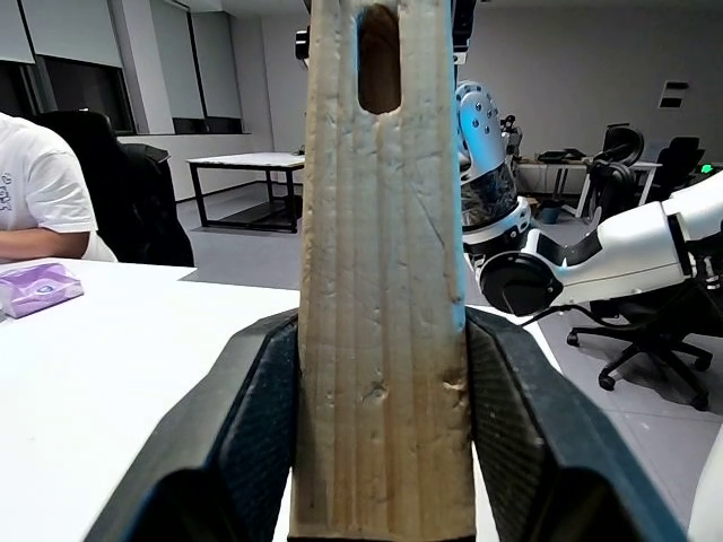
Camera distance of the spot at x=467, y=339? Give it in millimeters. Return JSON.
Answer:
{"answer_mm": 81}
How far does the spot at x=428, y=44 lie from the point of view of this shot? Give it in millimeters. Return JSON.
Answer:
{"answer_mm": 90}
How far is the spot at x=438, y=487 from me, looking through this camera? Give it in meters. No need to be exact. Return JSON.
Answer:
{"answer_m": 0.07}
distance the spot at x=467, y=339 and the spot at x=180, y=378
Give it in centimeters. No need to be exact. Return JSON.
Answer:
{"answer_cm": 50}
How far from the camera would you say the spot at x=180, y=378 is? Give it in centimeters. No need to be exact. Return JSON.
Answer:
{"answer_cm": 47}
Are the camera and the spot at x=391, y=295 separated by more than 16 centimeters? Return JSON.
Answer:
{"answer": false}
